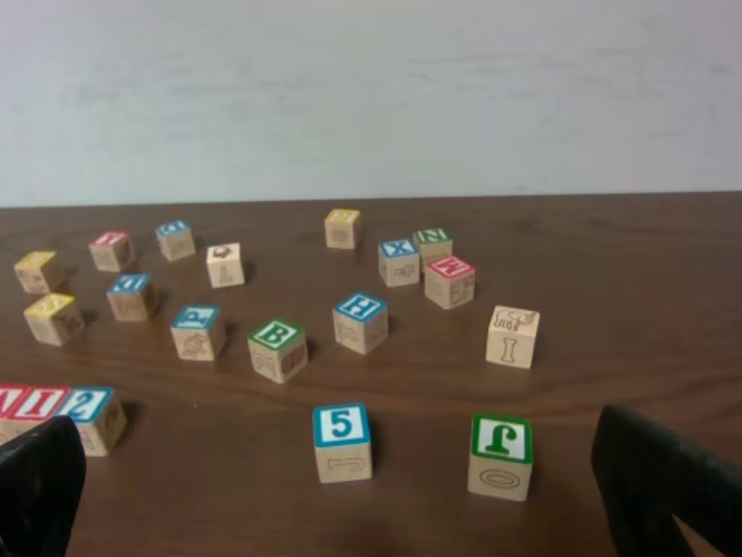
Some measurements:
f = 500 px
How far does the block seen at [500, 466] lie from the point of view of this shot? About 25.3 centimetres from the camera.
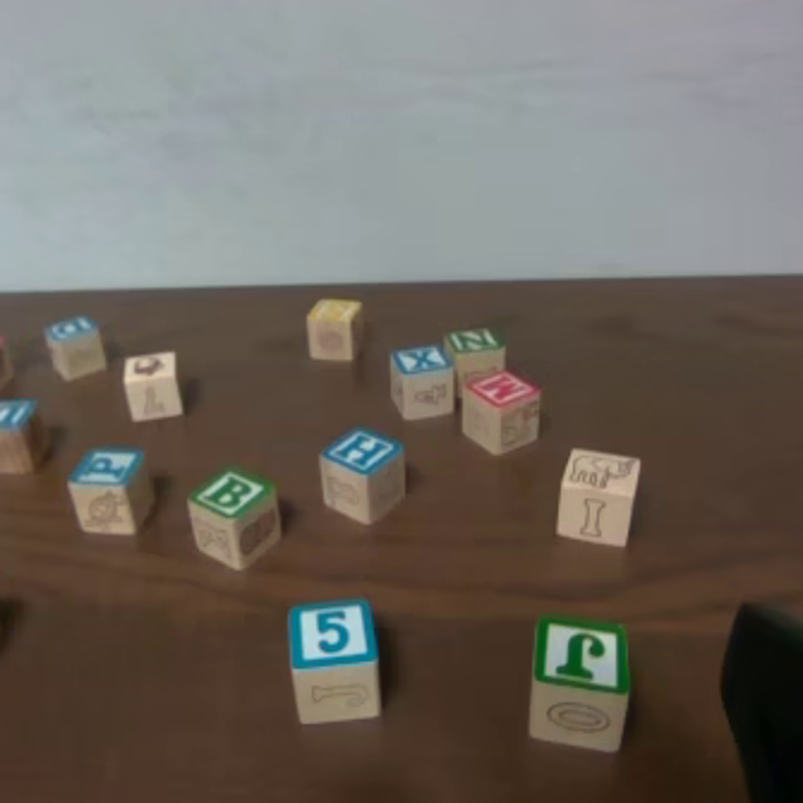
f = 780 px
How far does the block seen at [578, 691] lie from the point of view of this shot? About 25.1 centimetres from the camera.
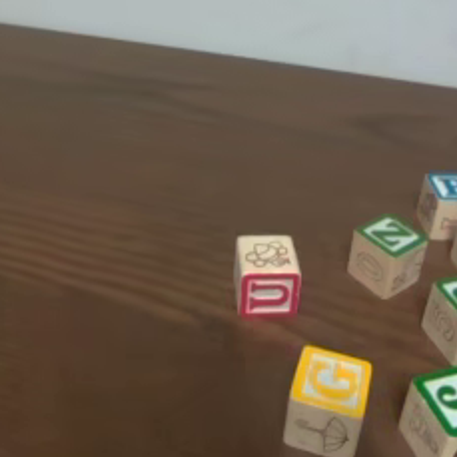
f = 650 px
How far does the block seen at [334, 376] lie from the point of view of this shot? About 26.8 centimetres from the camera.
